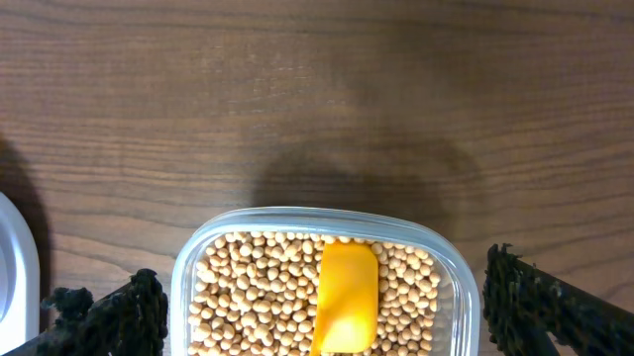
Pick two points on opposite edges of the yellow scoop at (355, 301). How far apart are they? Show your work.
Real size ≈ 3.1 cm
Endpoints: (317, 297), (377, 304)
Size in the image = √((377 − 317)² + (304 − 297)²) = 60 px
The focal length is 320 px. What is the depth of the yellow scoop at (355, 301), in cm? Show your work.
Distance from the camera = focal length × real size / size in the image = 320 × 3.1 / 60 = 16.5 cm
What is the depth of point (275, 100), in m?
0.23
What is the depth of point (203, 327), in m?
0.17
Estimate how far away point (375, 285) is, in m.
0.17
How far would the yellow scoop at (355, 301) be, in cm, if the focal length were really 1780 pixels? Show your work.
Distance from the camera = focal length × real size / size in the image = 1780 × 3.1 / 60 = 92.0 cm
